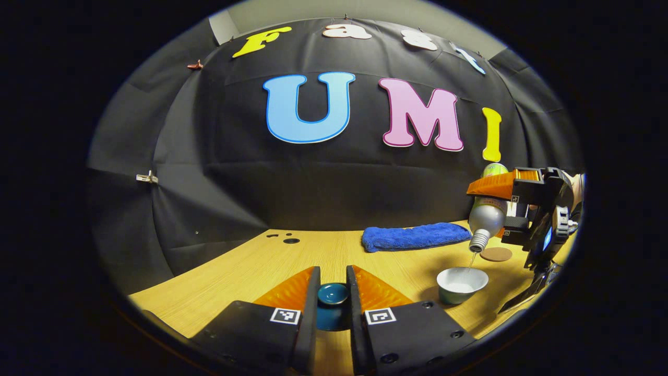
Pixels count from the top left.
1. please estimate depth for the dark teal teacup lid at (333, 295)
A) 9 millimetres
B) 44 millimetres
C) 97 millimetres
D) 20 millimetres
C
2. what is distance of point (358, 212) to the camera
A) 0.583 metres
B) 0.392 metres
A
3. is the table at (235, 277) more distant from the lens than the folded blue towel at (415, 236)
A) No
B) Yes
A
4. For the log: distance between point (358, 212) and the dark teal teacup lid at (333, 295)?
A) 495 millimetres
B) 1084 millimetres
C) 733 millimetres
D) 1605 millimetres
A
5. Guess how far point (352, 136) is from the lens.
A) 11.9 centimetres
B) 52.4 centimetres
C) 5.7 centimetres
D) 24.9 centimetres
B
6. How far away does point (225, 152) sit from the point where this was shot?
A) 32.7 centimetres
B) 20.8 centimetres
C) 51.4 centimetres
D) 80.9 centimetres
C
